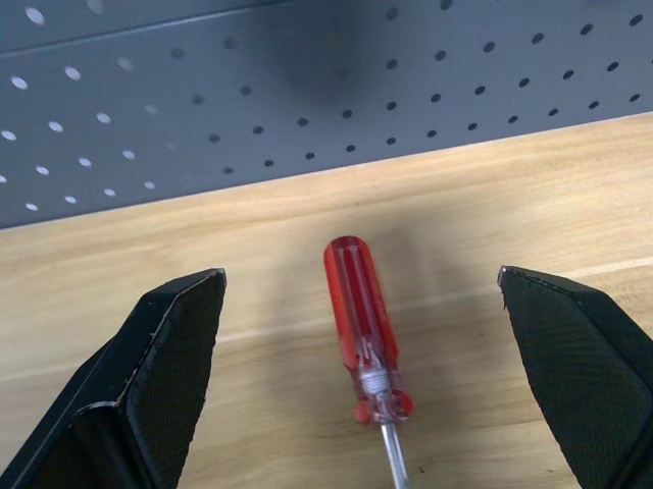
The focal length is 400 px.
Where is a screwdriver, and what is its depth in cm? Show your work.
Position in the image: (368, 343)
Endpoints: (347, 368), (396, 357)
Size in the image = √((396 − 347)² + (368 − 357)²) = 50 px
True size ≈ 2.0 cm
Depth = focal length × true size ÷ size in the image = 400 × 2.0 ÷ 50 = 16.0 cm
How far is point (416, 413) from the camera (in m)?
0.164
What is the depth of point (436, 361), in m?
0.175
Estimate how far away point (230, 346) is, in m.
0.185
